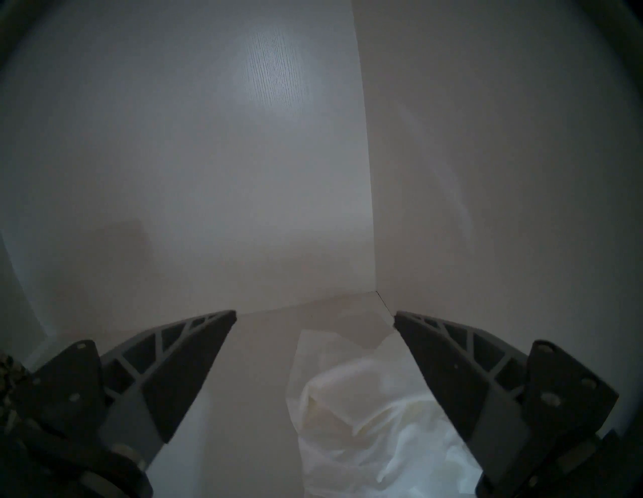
Find out if the surface at (383, 467) is farther than 7 cm from the camera
A) No
B) Yes
B
What's the front-to-back distance from the surface at (425, 172) to the surface at (237, 54), relative to the camera?
A) 12.0 cm
B) 8.6 cm
B
Let me know the depth of the surface at (226, 16).
A) 34.2 cm
B) 22.7 cm
A
distance camera the surface at (422, 300)
A) 34.6 cm
B) 65.7 cm
A
